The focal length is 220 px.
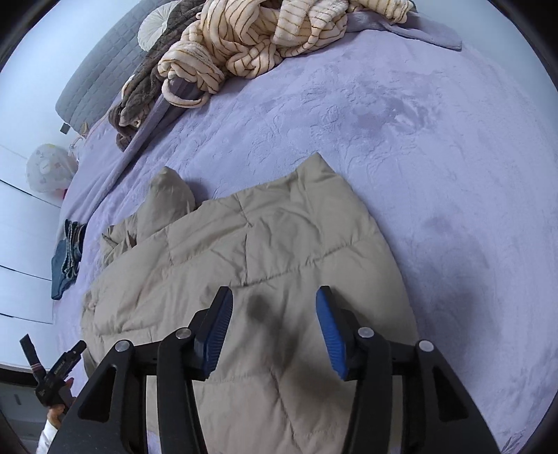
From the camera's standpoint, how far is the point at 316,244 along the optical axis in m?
0.141

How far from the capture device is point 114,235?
0.291 meters

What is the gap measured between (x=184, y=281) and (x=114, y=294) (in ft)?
0.419

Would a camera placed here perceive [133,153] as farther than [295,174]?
Yes

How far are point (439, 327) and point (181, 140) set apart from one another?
1.539 ft

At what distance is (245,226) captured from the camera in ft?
0.566

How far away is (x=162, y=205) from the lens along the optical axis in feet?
0.702

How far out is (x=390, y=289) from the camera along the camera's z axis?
0.112 metres

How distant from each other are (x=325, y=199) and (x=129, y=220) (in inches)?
11.91

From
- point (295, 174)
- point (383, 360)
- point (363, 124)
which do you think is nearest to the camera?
point (383, 360)

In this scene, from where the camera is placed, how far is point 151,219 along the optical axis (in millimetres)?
214

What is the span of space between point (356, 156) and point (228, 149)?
0.573 ft

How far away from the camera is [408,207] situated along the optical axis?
164 millimetres

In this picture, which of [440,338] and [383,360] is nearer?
[383,360]

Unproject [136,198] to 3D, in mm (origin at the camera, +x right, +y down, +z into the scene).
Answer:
(-281, -83, 368)

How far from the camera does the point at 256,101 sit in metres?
0.295

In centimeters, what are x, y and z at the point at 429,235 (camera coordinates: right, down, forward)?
(13.4, -0.3, 15.0)

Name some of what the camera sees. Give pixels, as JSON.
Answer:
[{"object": "striped robe", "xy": [258, 42]}]
